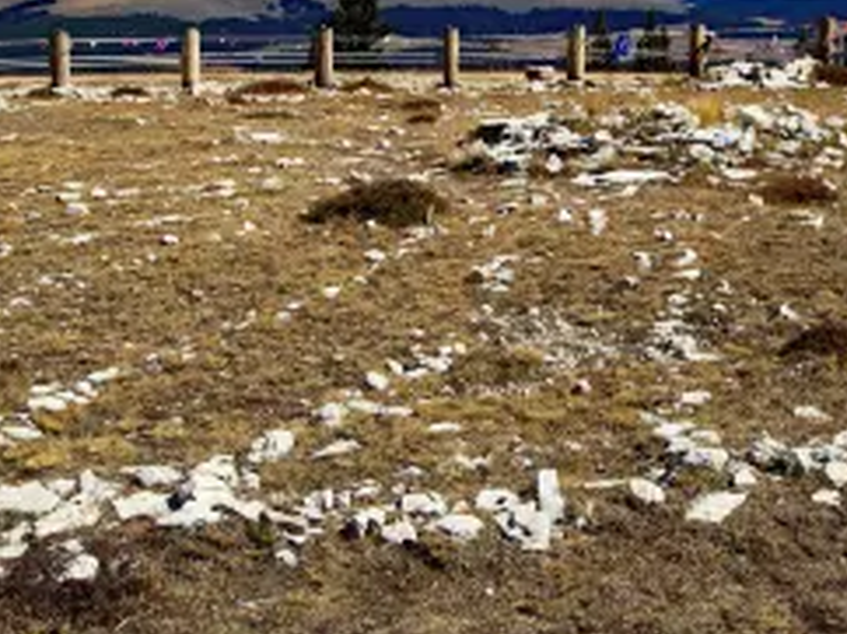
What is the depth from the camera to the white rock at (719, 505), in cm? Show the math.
Edges: (684, 512), (744, 504)
True size across the line of sight ≈ 35.0 cm
Apparent size = √((744 - 684)² + (512 - 504)²) = 61 px
Focal length ≈ 1300 px
Depth = focal length × true size / apparent size = 1300 × 35.0 / 61 = 745.9 cm
